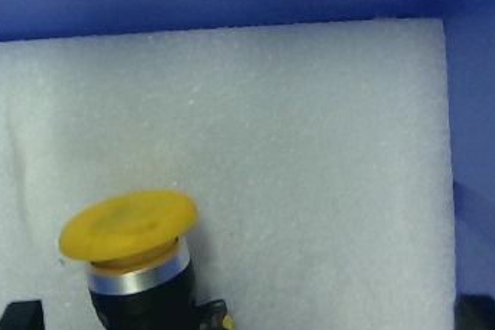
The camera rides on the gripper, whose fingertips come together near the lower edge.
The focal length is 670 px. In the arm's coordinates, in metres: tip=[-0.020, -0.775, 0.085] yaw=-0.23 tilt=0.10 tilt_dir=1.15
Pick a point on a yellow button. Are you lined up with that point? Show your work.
Yellow button: at (135, 223)
Going straight down, the gripper lands at: (230, 256)
Offset right in the picture ≈ -0.028 m
Offset up in the picture ≈ 0.017 m
Picture right, in the arm's axes = (cos(yaw), sin(yaw)) = (cos(-0.23), sin(-0.23)) = (0.974, -0.228)
Picture up, in the arm's axes = (-sin(yaw), cos(yaw)) = (0.228, 0.974)
Move = offset right · picture right + offset up · picture up = -0.028 · (0.974, -0.228) + 0.017 · (0.228, 0.974) = (-0.023, 0.023) m
Target = tip + move = (-0.020, -0.775) + (-0.023, 0.023) = (-0.043, -0.752) m
Length of the move = √((-0.023)² + 0.023²) = 0.033 m
Lined up (within 0.02 m)? 0.033 ≥ 0.02, so no
